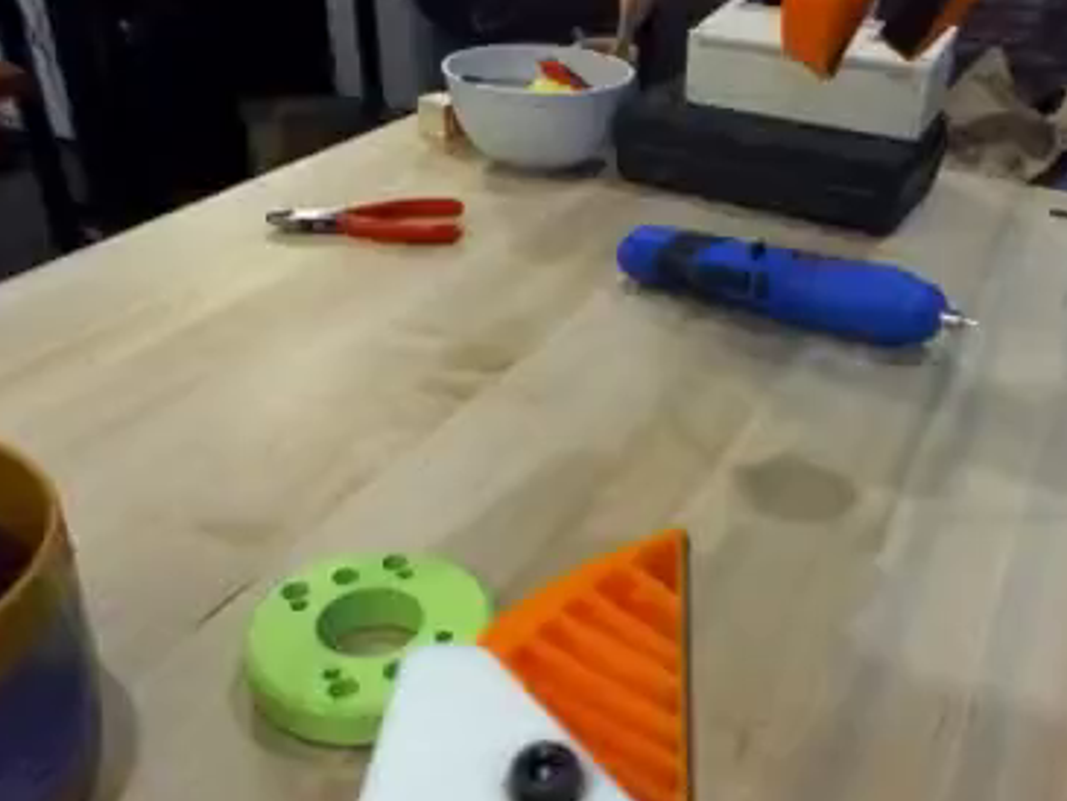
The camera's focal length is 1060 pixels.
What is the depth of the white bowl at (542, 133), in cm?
81.6
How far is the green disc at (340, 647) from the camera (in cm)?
39.9
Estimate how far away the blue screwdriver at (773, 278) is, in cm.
66.7
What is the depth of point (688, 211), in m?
0.806
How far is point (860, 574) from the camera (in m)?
0.458
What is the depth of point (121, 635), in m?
0.403
